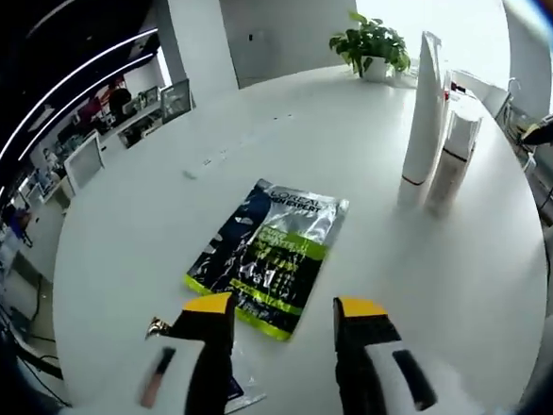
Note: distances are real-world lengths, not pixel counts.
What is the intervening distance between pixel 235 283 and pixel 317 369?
0.103m

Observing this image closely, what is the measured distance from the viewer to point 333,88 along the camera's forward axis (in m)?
0.611

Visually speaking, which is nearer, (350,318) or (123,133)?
(350,318)

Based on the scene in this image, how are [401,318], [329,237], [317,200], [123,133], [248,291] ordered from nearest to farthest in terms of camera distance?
[401,318]
[248,291]
[329,237]
[317,200]
[123,133]

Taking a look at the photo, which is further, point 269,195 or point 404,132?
point 404,132

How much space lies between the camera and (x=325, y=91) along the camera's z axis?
57.8cm

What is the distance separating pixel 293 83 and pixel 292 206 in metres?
0.776

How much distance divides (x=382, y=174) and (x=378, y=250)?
0.119m

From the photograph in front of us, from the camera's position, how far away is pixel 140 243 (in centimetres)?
23.3

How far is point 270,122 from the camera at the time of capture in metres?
0.429

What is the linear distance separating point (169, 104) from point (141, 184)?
5.931 feet

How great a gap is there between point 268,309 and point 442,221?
8.04 inches

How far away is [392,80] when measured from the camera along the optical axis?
65.6 cm

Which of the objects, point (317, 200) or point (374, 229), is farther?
point (317, 200)

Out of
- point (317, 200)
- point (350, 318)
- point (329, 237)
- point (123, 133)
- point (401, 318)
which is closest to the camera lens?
point (350, 318)

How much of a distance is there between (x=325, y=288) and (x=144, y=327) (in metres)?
0.188

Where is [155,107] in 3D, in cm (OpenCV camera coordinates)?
(-138.8, -112.2, 174.5)

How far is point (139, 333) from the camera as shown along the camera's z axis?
0.140 m

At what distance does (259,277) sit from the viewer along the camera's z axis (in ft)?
0.556

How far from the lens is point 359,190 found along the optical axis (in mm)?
225

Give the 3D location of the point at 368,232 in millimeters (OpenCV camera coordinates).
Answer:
(91, 25, 181)

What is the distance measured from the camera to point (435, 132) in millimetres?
124

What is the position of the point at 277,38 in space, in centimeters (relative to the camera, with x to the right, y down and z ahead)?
(-1.7, -246.3, 212.0)
